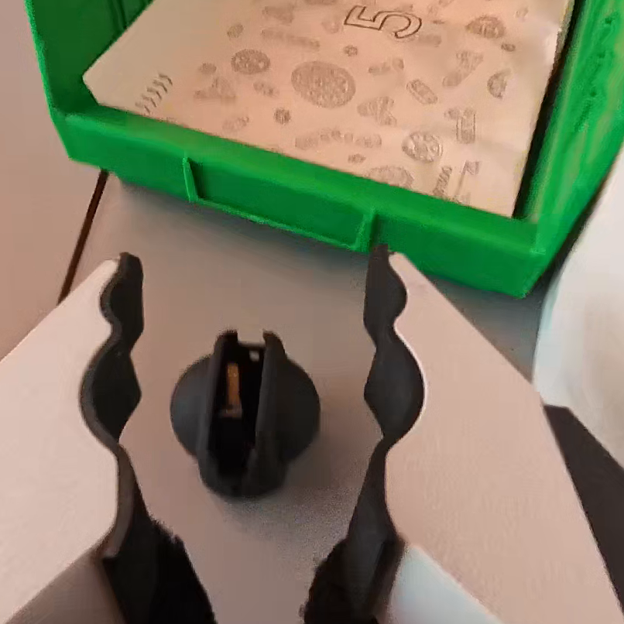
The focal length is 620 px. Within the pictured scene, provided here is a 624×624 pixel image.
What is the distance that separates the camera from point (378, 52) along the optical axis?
0.326 m

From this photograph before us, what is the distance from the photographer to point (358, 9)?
345mm

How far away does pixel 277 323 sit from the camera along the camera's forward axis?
0.262m

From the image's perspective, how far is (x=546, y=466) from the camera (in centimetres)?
8.6

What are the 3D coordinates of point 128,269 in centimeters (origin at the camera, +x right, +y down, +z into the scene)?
(-3.8, -0.8, 12.5)

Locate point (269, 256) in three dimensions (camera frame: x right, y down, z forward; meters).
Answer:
(-0.020, -0.024, 0.281)

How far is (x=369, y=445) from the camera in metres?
0.234

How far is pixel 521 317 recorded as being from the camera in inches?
10.62

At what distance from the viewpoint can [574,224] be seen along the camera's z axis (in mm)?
217

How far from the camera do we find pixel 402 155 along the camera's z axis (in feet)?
0.949

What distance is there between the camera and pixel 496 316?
27.0 centimetres
